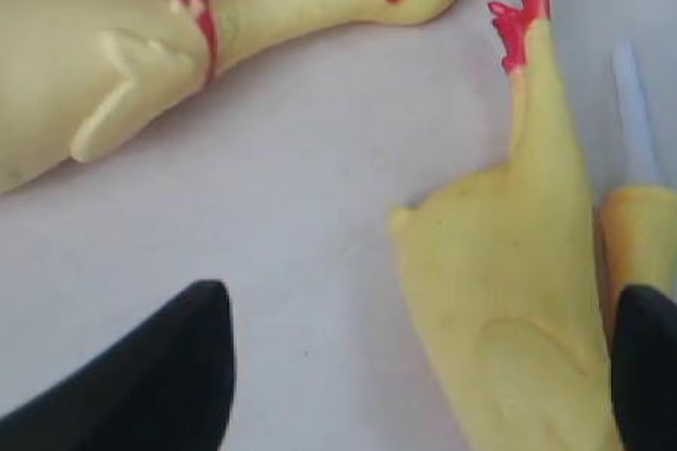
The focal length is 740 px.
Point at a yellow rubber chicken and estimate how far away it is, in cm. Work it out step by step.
Pixel: (496, 252)
Opposite edges: (398, 270), (593, 237)
Size in pixels = √((593 - 398)² + (270 - 237)²) = 198 px
True size ≈ 7.5 cm
Depth = focal length × true size / size in pixels = 740 × 7.5 / 198 = 28.0 cm
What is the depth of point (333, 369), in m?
0.30
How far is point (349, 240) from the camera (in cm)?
32.1
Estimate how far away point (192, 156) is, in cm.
31.4
